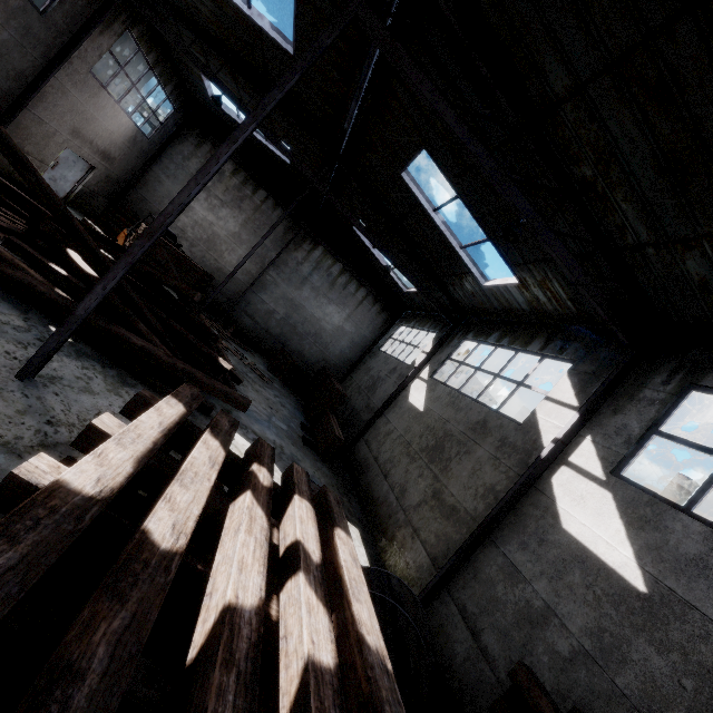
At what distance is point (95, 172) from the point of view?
53.2ft

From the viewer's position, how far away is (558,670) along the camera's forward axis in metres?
4.88

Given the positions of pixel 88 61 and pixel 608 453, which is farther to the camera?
pixel 88 61

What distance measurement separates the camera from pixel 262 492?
2982mm

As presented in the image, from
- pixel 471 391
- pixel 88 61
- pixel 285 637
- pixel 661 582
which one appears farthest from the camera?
pixel 471 391

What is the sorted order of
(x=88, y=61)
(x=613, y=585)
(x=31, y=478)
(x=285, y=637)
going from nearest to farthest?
(x=31, y=478)
(x=285, y=637)
(x=613, y=585)
(x=88, y=61)

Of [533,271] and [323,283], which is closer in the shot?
[533,271]

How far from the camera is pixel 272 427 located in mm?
11516

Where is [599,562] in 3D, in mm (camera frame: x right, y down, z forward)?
(3662, 3092, 5363)

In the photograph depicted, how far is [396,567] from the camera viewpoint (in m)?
8.45

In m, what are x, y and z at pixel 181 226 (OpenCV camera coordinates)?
(-9.69, -7.17, 19.69)

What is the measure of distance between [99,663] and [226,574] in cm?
85

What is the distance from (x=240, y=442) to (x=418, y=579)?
16.7 ft

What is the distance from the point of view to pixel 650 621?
452 centimetres

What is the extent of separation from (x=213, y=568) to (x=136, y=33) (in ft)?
59.4

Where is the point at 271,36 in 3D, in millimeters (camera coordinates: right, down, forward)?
(-2282, -8577, 9547)

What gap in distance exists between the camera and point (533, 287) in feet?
31.7

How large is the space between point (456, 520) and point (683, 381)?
5086 millimetres

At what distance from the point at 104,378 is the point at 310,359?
51.1ft

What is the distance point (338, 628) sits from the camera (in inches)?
100

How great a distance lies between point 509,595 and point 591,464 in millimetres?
2722

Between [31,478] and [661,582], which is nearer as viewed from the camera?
[31,478]

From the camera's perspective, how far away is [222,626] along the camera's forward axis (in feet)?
5.48
